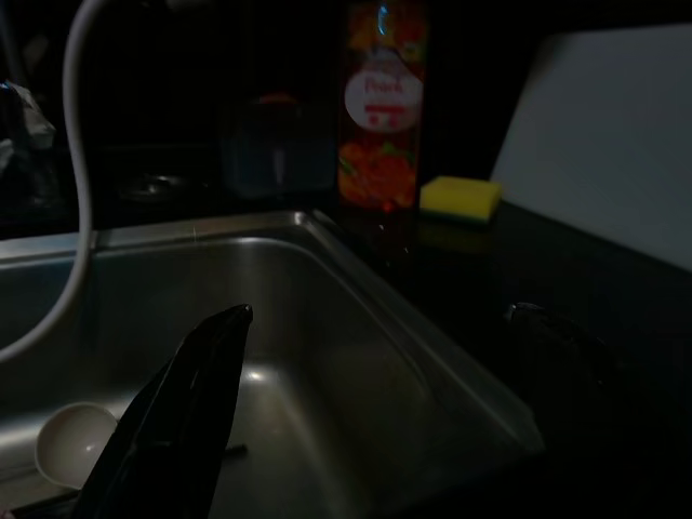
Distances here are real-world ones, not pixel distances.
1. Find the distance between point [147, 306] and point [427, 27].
approx. 39.6 centimeters
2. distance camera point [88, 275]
approx. 42.8 centimeters
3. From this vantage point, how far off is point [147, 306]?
approx. 46.3 centimeters
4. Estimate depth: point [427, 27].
approx. 41.4 centimeters
